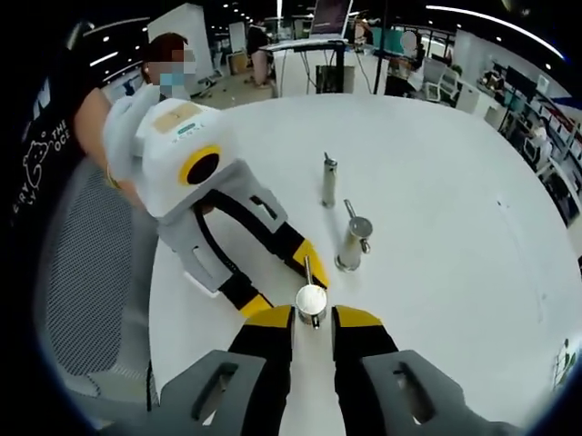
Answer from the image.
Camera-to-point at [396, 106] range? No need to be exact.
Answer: Somewhere near 43 cm.
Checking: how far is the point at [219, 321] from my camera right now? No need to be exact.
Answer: It's 16 cm away.
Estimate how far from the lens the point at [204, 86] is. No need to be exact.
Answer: Its depth is about 274 cm.
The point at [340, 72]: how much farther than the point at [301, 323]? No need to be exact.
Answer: Just about 48 cm.
